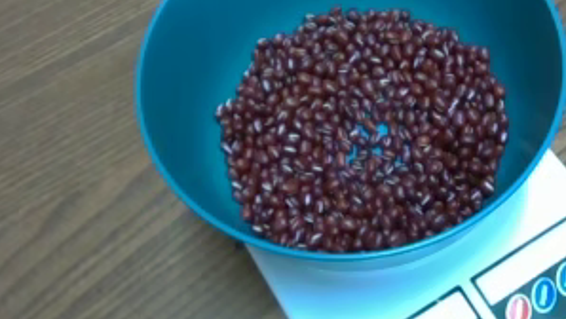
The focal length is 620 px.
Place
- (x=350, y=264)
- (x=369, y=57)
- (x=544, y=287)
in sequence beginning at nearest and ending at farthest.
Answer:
(x=350, y=264) < (x=544, y=287) < (x=369, y=57)

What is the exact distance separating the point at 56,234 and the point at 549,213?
254 mm

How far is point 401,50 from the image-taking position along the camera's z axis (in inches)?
11.67

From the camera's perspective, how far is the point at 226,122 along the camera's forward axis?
0.985ft

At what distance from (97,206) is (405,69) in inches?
7.08

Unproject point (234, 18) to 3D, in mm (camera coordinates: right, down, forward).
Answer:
(-21, -65, 300)

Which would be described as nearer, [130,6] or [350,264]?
[350,264]

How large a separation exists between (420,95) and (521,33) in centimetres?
5.3

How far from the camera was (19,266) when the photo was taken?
0.34 m

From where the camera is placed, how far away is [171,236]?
1.092 ft

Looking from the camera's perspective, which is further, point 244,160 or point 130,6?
point 130,6

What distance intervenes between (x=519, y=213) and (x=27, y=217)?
25.8cm

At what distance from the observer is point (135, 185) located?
0.35 meters

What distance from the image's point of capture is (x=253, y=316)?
0.30 m

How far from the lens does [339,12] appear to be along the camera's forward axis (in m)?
0.31

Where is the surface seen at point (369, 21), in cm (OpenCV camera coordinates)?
(4.4, -6.8, 30.8)

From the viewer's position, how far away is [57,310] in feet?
1.07

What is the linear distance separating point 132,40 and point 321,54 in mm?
148

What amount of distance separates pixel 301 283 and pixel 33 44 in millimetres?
241

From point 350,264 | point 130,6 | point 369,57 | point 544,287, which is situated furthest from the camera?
point 130,6

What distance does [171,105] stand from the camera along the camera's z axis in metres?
0.27

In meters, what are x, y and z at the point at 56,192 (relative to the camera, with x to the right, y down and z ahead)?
(-0.121, 0.019, 0.359)

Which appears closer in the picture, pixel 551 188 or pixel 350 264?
pixel 350 264
